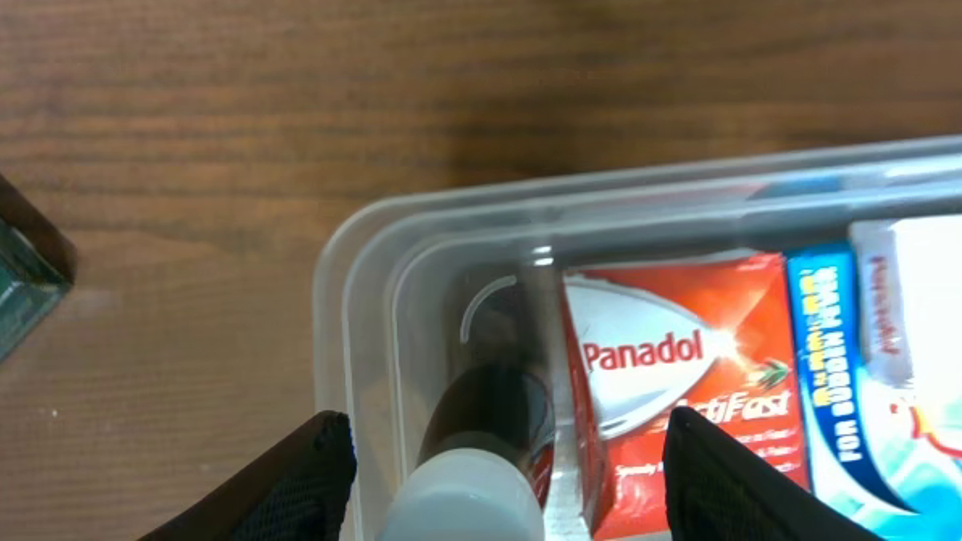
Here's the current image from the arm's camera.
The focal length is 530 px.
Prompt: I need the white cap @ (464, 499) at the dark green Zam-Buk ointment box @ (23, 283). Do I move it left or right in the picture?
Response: left

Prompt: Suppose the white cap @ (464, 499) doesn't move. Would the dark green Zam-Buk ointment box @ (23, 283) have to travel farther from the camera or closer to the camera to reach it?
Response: closer

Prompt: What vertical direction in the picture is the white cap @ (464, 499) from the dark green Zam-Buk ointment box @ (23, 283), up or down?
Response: down

